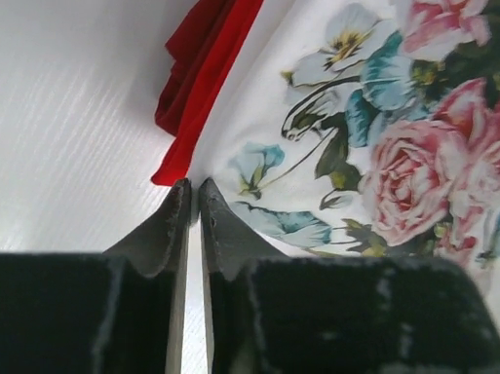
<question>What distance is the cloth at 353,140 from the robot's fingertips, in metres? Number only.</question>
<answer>0.071</answer>
